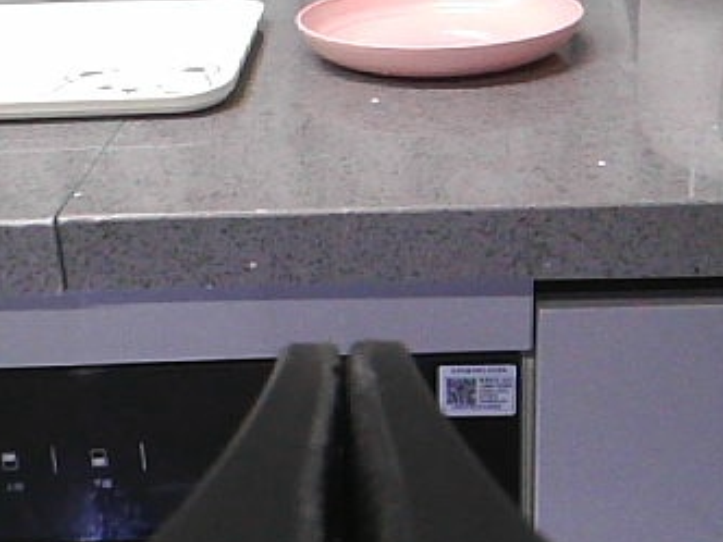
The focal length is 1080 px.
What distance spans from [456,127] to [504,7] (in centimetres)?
22.9

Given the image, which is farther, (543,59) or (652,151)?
(543,59)

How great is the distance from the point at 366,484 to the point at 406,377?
14 millimetres

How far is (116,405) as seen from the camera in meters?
0.571

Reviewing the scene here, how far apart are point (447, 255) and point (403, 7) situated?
0.354 m

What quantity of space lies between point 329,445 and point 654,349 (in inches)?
18.73

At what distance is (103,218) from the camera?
0.510 metres

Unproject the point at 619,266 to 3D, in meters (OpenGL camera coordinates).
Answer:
(0.122, 0.002, -0.515)

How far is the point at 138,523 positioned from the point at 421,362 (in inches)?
7.18

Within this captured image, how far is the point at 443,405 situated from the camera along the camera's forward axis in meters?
0.573

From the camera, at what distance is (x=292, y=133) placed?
0.605 m

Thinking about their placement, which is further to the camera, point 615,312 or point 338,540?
point 615,312

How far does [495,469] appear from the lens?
0.588 m

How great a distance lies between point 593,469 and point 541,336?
0.275 feet

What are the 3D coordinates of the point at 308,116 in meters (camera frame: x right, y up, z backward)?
(-0.032, 0.091, -0.631)

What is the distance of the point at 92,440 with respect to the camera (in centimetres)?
58.1

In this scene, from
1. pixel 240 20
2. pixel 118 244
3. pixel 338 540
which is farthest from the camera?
pixel 240 20

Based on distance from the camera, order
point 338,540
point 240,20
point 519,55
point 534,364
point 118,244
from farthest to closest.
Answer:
point 240,20, point 519,55, point 534,364, point 118,244, point 338,540

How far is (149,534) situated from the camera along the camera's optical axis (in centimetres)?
60.8

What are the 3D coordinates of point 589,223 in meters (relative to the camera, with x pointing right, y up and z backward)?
(0.106, 0.023, -0.505)

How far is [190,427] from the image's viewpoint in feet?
1.889

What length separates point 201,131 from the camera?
61.5 centimetres

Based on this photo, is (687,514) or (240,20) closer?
(687,514)
